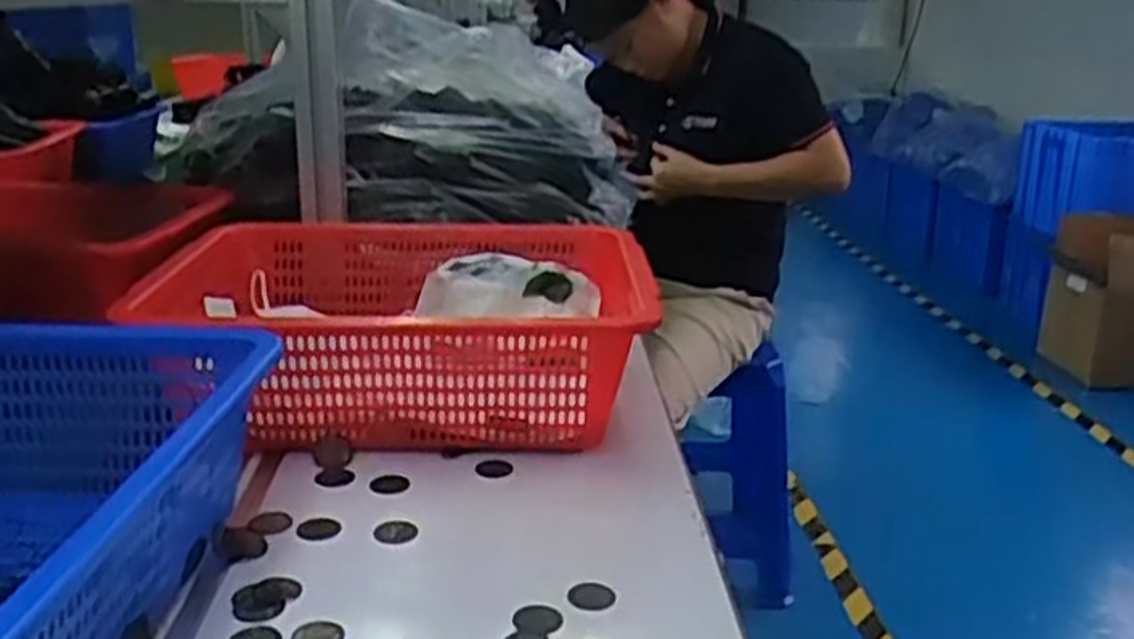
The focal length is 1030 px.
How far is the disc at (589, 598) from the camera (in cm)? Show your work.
Edge pixels: (567, 595), (616, 598)
Physical size ≈ 2.9 cm
Size in pixels = √((616 - 567)² + (598 - 595)²) = 49 px
Distance from the camera = focal length · physical size / size in pixels = 1030 · 2.9 / 49 = 61.0 cm
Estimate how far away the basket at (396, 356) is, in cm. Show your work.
Edge pixels: (106, 314), (659, 314)
Physical size ≈ 45.3 cm
Size in pixels = 659 - 106 = 553 px
Distance from the camera = focal length · physical size / size in pixels = 1030 · 45.3 / 553 = 84.4 cm
